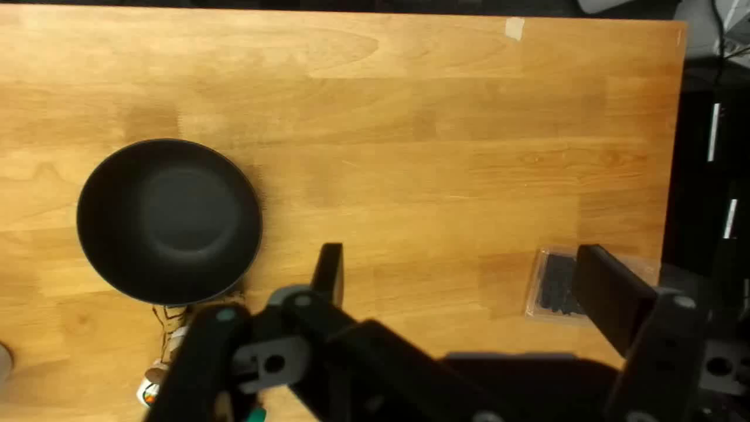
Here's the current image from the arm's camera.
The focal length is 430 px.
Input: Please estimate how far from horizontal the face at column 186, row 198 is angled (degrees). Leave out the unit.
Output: 1
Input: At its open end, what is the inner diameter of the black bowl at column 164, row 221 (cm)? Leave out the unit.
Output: 16.0
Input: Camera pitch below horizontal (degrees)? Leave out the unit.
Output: 74
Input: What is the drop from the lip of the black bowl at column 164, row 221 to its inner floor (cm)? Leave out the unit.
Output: 5.9
